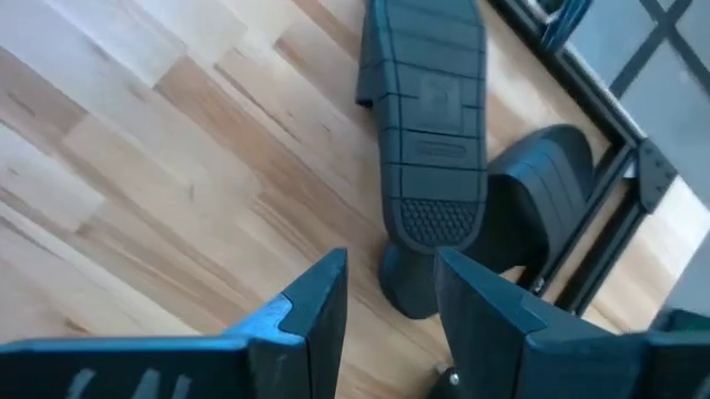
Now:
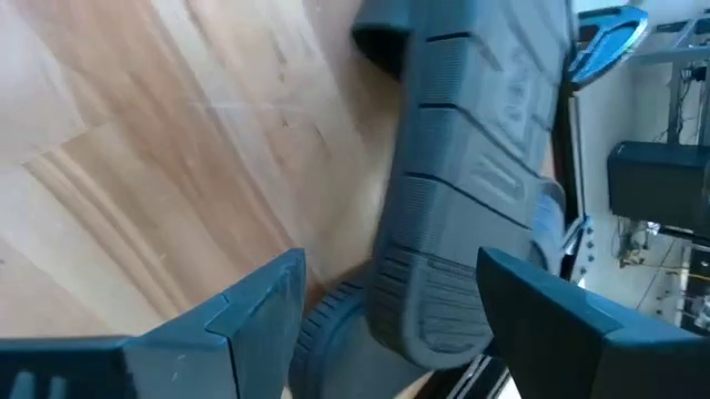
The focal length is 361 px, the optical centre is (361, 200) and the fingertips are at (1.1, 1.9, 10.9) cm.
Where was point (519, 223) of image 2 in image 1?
[468, 169]
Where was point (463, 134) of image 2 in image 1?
[399, 138]
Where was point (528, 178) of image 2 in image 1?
[469, 142]
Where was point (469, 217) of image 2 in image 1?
[421, 175]
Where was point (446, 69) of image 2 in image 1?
[385, 111]
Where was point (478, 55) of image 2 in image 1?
[400, 98]
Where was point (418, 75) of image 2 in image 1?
[376, 118]
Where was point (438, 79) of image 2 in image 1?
[384, 116]
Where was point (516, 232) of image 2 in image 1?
[467, 174]
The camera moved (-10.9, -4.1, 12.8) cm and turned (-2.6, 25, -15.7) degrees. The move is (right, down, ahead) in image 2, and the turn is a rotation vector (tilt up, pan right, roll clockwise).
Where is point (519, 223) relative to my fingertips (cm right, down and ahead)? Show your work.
Match in image 1: (468, 169)
Lens distortion: small
With the camera's turn undone = (468, 169) rotated by (2.6, -25, 15.7) degrees = (316, 162)
Parallax in x = 316 − 519 = -203 px
Pixels from centre = 316 − 361 = -45 px
Depth = (focal length × move right − pixels from centre × move ahead) ÷ parallax = (361 × (-10.9) − (-45) × 12.8) ÷ (-203) = (-3934.9 − (-576)) ÷ (-203) = -3358.9 ÷ (-203) = 16.5 cm
Right of the camera = (x − centre x) × depth ÷ focal length = (519 − 361) × 16.5 ÷ 361 = 7.2 cm
Down from the camera = (y − centre y) × depth ÷ focal length = (223 − 200) × 16.5 ÷ 361 = 1.1 cm
From the fingertips = (right, down, depth) − fingertips = (7.2, 1.1, 16.5) − (1.1, 1.9, 10.9) = (6.1, -0.8, 5.6) cm
Between the fingers? no
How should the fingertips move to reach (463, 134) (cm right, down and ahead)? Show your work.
Match in image 1: (399, 138)
Lens distortion: small
With the camera's turn undone = (399, 138) rotated by (2.6, -25, 15.7) degrees = (258, 109)
Parallax in x = 258 − 463 = -205 px
Pixels from centre = 258 − 361 = -103 px
Depth = (focal length × move right − pixels from centre × move ahead) ÷ parallax = (361 × (-10.9) − (-103) × 12.8) ÷ (-205) = (-3934.9 − (-1318.4)) ÷ (-205) = -2616.5 ÷ (-205) = 12.8 cm
Right of the camera = (x − centre x) × depth ÷ focal length = (463 − 361) × 12.8 ÷ 361 = 3.6 cm
Down from the camera = (y − centre y) × depth ÷ focal length = (134 − 200) × 12.8 ÷ 361 = -2.3 cm
From the fingertips = (right, down, depth) − fingertips = (3.6, -2.3, 12.8) − (1.1, 1.9, 10.9) = (2.5, -4.2, 1.9) cm
Between the fingers? no
